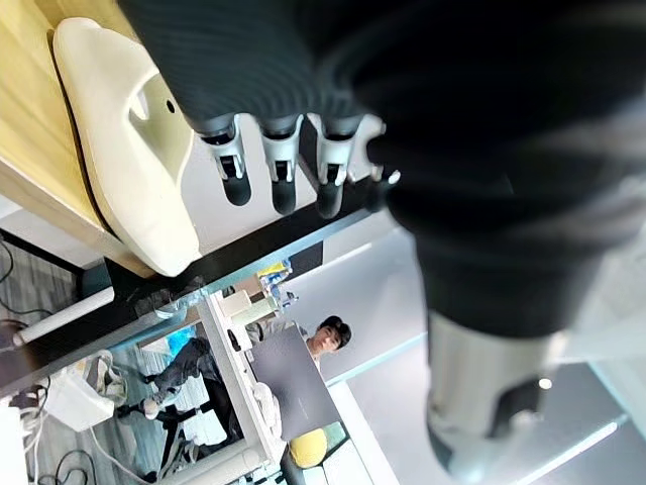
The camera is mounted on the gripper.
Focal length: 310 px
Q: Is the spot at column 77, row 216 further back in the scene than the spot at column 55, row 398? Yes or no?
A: No
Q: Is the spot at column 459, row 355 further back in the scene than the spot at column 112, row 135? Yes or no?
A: No
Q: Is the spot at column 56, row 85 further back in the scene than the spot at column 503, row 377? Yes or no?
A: Yes
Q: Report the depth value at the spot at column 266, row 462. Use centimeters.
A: 80.1
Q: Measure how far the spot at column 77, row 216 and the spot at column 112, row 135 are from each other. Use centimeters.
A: 6.3
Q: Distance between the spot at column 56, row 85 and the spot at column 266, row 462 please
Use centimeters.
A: 87.0
